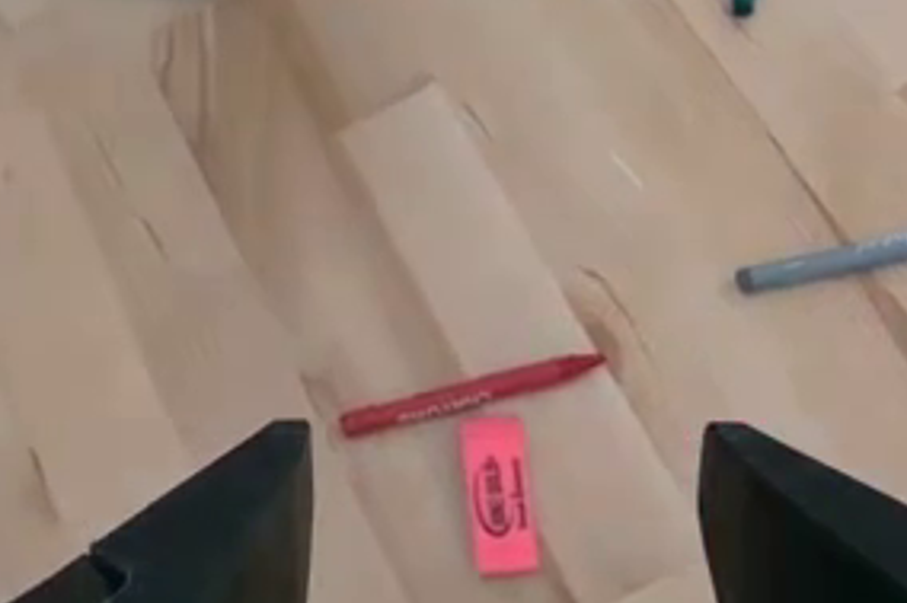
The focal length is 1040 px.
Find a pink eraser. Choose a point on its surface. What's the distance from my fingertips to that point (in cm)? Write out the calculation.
Where the fingertips would meet: at (519, 461), depth ~ 10.9 cm
Pink eraser: at (496, 435), depth ~ 33.2 cm
Forward = object depth - fingertip depth = 33.2 - 10.9 = 22.3 cm
Right of the fingertips ~ 1.4 cm
Down from the fingertips ~ 3.0 cm
Total distance = sqrt(forward**2 + right**2 + down**2) = sqrt(22.3**2 + 1.4**2 + 3.0**2) = 22.5 cm
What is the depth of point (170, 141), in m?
0.389
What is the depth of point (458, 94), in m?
0.381
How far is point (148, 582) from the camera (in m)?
0.069
